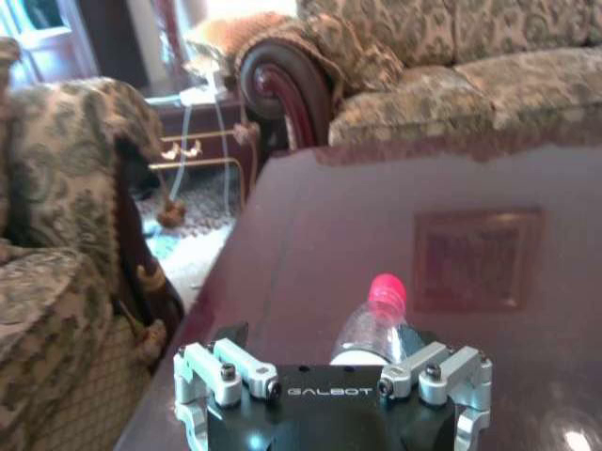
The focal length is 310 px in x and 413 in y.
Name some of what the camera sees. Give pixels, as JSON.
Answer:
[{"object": "clear plastic bottle", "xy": [370, 329]}]

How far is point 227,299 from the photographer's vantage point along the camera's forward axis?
1.205 ft

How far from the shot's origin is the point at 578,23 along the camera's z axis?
129.0cm

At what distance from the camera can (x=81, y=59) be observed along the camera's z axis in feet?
5.510

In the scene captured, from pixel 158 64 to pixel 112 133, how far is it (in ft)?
5.253

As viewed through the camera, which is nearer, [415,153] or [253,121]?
[415,153]

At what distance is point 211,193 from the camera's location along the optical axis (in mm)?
1566

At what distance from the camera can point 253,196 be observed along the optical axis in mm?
562

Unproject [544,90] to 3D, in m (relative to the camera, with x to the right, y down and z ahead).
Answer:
(0.734, -0.320, 0.931)

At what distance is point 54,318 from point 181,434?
0.462m

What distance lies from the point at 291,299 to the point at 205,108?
1.036m

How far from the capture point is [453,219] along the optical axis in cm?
41.1

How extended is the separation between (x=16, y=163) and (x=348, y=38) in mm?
1034

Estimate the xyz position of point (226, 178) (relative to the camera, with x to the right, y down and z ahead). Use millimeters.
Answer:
(-361, -176, 1404)

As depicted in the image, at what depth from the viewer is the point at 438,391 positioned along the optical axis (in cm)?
11.6

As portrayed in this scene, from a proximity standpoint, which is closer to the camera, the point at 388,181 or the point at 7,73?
the point at 388,181

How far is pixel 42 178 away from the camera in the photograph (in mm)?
673

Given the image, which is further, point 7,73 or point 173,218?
point 173,218
